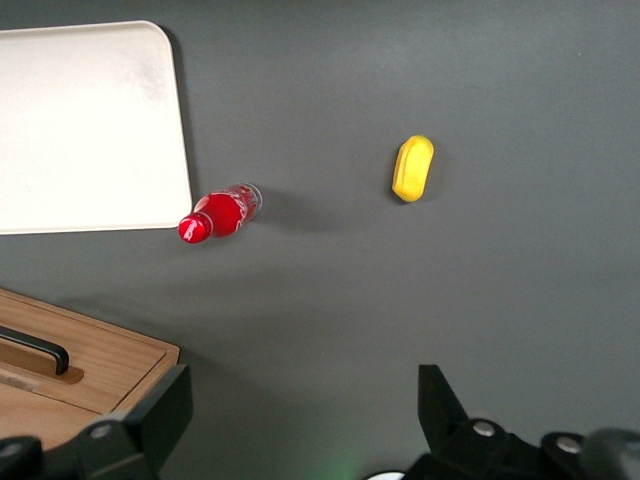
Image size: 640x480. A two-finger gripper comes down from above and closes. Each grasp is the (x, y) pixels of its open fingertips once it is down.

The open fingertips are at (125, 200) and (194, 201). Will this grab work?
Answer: No

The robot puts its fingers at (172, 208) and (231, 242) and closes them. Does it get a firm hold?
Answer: Yes

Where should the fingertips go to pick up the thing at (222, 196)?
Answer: [[195, 199], [221, 241]]

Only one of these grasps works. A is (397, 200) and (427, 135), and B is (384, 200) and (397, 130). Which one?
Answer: A

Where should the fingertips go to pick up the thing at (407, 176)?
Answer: [[387, 162], [430, 173]]

